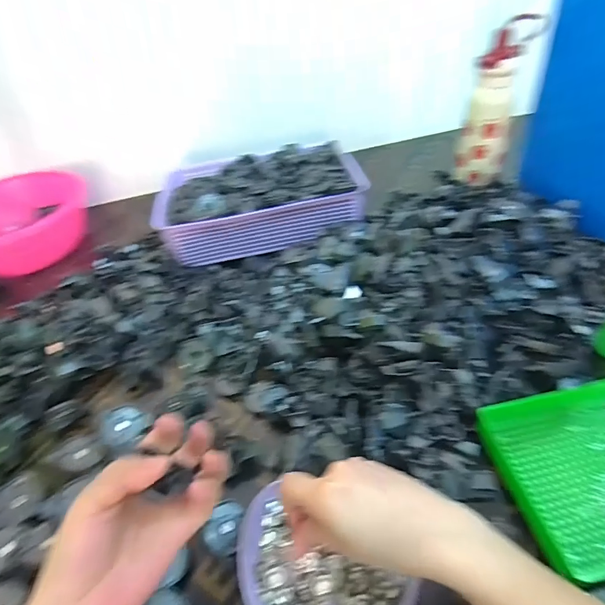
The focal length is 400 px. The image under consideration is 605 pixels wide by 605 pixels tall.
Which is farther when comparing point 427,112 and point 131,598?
point 427,112

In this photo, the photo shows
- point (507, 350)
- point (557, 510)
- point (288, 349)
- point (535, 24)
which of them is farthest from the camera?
point (535, 24)

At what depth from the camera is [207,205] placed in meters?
0.66

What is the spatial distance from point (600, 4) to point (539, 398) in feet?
1.55

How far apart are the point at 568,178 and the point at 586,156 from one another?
0.04 meters

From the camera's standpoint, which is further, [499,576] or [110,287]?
[110,287]

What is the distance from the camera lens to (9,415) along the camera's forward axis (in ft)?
1.58

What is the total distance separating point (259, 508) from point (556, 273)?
0.44 metres

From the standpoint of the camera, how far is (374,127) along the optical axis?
807 mm

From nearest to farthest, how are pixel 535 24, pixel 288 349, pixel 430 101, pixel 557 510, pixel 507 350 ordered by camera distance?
pixel 557 510 < pixel 507 350 < pixel 288 349 < pixel 535 24 < pixel 430 101

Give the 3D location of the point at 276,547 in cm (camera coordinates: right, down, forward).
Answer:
(-2.3, 21.7, 35.3)

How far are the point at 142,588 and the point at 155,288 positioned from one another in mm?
380

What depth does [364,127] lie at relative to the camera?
0.81 meters

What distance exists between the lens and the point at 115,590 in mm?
241

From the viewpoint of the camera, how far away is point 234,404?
1.580 feet

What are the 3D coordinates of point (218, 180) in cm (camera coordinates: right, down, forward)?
(-14.5, -20.9, 68.5)

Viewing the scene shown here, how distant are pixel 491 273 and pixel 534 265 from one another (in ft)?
0.24

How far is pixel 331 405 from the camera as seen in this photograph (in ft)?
1.52

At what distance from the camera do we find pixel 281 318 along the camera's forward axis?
20.11 inches

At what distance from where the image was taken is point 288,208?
62.7cm

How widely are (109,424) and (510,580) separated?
398 millimetres

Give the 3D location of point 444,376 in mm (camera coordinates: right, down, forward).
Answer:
(148, 77, 417)

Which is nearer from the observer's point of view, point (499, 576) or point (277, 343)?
point (499, 576)
